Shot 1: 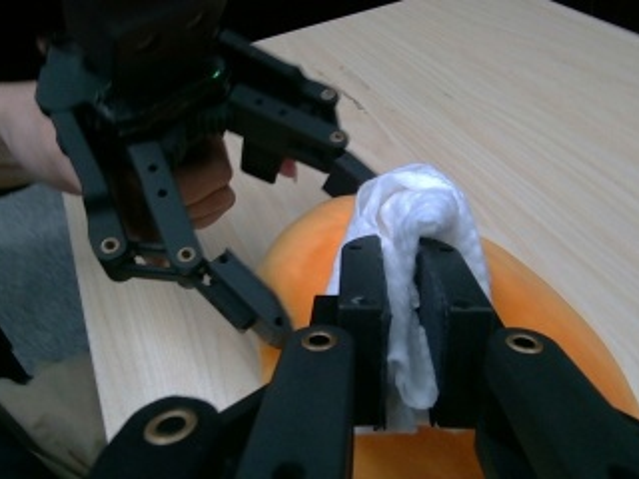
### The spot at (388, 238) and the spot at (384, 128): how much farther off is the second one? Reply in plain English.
The difference in camera distance, the spot at (384, 128) minus the spot at (388, 238), is 28.5 cm.

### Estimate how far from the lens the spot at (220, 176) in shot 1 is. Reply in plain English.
The distance between the lens and the spot at (220, 176) in shot 1 is 20.3 cm.

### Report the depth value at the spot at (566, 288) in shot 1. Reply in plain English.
The spot at (566, 288) in shot 1 sits 25.3 cm from the camera.

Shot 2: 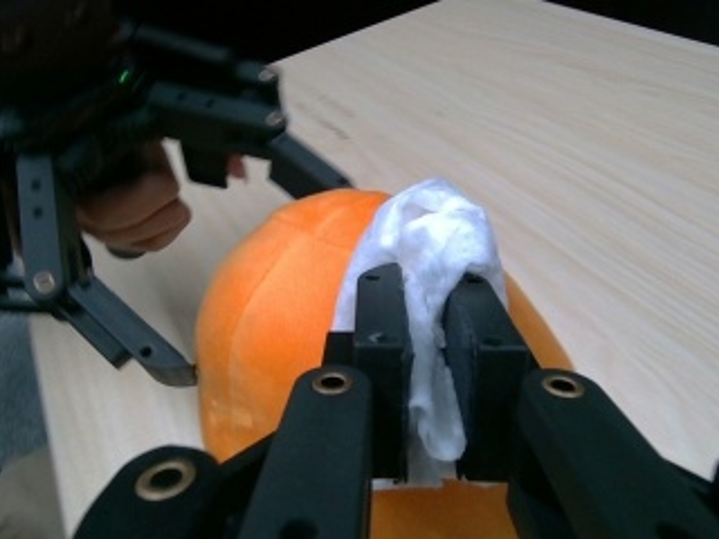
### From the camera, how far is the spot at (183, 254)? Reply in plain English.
Along the camera's viewing axis, the spot at (183, 254) is 33.7 cm out.

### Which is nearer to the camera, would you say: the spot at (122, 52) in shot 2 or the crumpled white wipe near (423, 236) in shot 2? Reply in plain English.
Between the crumpled white wipe near (423, 236) in shot 2 and the spot at (122, 52) in shot 2, the nearer to the camera turns out to be the crumpled white wipe near (423, 236) in shot 2.

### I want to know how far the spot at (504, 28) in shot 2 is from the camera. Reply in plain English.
The z-distance from the camera to the spot at (504, 28) in shot 2 is 53.1 cm.

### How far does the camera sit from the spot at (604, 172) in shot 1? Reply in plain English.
The picture puts the spot at (604, 172) in shot 1 at a depth of 31.7 cm.

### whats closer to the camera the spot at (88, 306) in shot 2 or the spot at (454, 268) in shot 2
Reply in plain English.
Looking at the spot at (88, 306) in shot 2 and the spot at (454, 268) in shot 2, the camera sits closer to the spot at (454, 268) in shot 2.

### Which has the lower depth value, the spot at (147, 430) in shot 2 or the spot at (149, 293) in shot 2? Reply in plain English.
Comparing the spot at (147, 430) in shot 2 with the spot at (149, 293) in shot 2, the nearer to the camera is the spot at (147, 430) in shot 2.

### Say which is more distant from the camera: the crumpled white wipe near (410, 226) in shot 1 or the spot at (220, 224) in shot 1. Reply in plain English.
Of the crumpled white wipe near (410, 226) in shot 1 and the spot at (220, 224) in shot 1, the more remote from the camera is the spot at (220, 224) in shot 1.

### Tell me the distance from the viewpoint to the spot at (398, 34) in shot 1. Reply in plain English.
Seen from the camera, the spot at (398, 34) in shot 1 lies at a depth of 50.7 cm.

